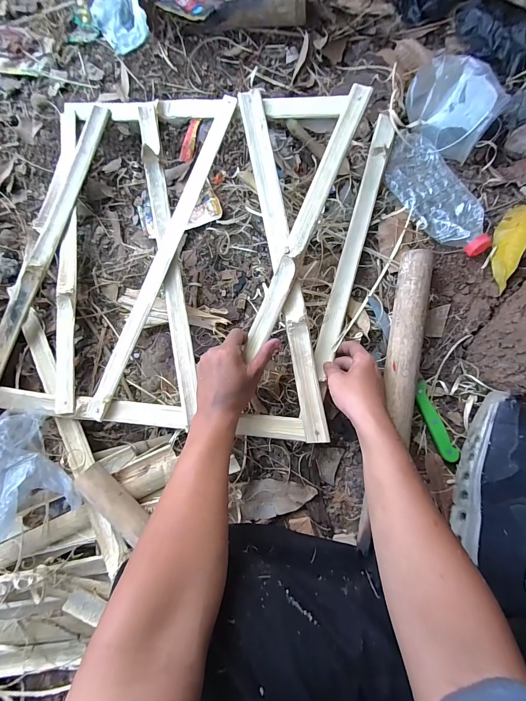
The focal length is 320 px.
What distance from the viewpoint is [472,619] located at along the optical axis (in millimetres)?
245

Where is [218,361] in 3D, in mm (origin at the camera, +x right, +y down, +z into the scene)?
(-55, 13, 386)

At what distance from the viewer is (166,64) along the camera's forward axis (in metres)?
0.583

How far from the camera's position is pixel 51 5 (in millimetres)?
619

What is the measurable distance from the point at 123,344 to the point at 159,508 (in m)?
0.234

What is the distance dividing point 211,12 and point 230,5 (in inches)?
1.35

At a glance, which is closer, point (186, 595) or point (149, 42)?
point (186, 595)

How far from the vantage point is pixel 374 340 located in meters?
0.483

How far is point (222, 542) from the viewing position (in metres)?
0.299

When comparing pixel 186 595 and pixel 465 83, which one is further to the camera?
pixel 465 83

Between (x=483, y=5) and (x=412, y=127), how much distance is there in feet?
0.614

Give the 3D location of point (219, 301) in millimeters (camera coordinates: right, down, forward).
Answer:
(-70, -78, 506)

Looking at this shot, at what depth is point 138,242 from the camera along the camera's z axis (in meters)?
0.521

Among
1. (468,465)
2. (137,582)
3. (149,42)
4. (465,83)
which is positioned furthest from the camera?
(149,42)

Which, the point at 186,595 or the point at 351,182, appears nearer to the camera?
the point at 186,595

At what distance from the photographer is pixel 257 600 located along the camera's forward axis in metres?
0.315

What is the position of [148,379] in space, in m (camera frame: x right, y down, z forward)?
(-0.180, 0.046, 0.495)

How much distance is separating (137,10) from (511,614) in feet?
3.444

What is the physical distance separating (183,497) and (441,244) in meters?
0.490

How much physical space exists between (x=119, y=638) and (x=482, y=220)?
618 mm

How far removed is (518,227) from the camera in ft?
1.409

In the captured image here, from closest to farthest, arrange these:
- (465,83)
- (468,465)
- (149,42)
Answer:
1. (468,465)
2. (465,83)
3. (149,42)

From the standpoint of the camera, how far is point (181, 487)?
0.313 metres
